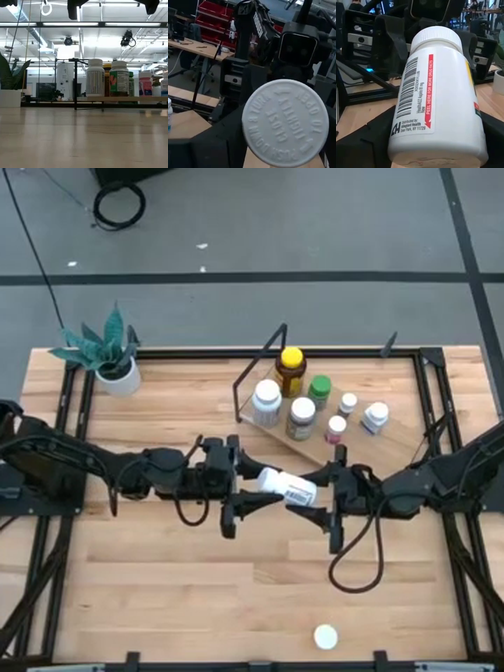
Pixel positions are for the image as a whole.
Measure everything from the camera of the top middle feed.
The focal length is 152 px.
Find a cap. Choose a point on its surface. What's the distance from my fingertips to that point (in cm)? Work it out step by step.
Where the fingertips would meet: at (285, 111), depth: about 11.0 cm
Cap: at (284, 123), depth: about 7.4 cm
Ahead = object depth - fingertip depth = 7.4 - 11.0 = -3.6 cm
Right of the fingertips: about -0.4 cm
Down from the fingertips: about 0.0 cm
Total distance = sqrt(ahead^2 + right^2 + down^2) = sqrt((-3.6)^2 + (-0.4)^2 + 0.0^2) = 3.6 cm
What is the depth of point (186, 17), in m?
3.596
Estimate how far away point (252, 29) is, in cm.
49.5
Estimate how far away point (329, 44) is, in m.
0.188
